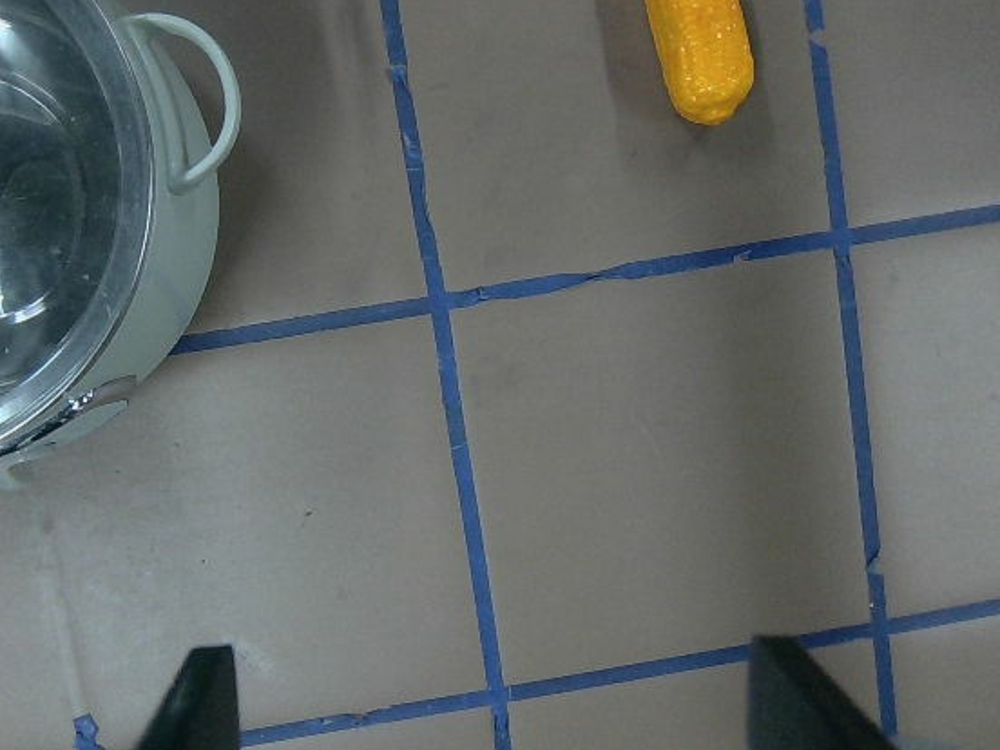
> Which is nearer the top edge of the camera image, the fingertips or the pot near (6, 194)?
the pot near (6, 194)
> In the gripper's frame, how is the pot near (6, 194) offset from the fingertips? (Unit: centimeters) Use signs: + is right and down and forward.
[-22.1, -11.5, 26.9]
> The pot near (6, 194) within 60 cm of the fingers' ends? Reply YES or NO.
YES
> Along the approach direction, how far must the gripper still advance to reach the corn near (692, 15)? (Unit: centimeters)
29.3
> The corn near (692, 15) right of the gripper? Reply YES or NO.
YES
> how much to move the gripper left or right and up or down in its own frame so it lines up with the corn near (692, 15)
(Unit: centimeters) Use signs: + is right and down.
[12.6, -20.9]
